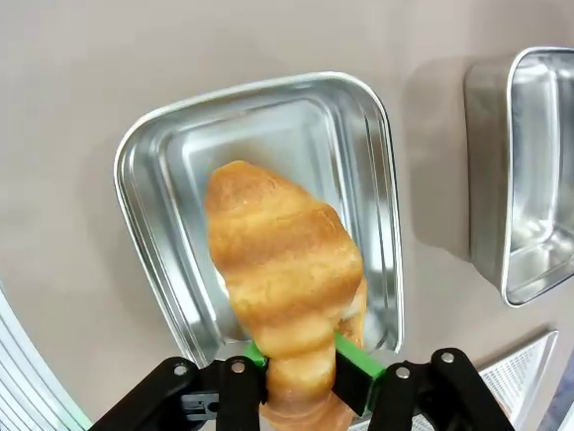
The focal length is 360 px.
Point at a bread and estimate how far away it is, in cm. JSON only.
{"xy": [285, 255], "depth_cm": 10.9}
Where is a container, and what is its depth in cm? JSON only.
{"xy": [535, 103], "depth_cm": 23.4}
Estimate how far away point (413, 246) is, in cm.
25.5
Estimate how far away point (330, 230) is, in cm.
11.3
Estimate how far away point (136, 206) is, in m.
0.15
